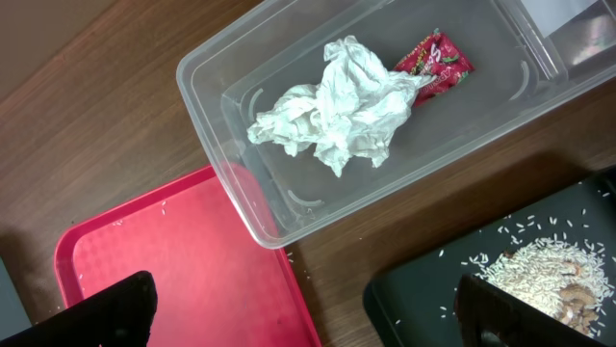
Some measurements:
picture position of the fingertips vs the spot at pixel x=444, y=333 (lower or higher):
higher
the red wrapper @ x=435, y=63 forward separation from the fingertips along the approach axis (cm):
25.3
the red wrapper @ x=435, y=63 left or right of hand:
right
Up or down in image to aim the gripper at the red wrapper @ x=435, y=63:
up
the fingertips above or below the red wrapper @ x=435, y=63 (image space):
below
